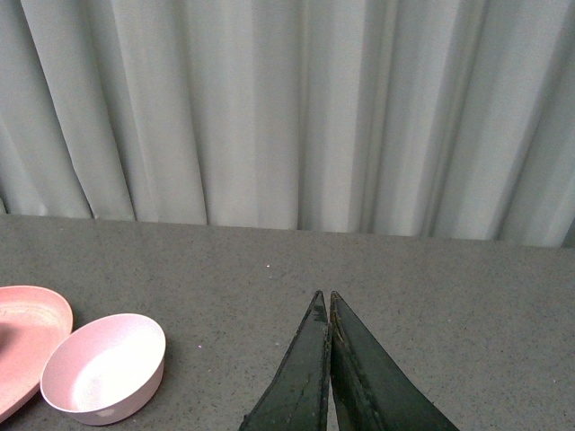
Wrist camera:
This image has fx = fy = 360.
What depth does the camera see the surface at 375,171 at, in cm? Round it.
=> Estimated at 65 centimetres.
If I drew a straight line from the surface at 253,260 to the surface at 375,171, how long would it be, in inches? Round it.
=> 11 inches or so.
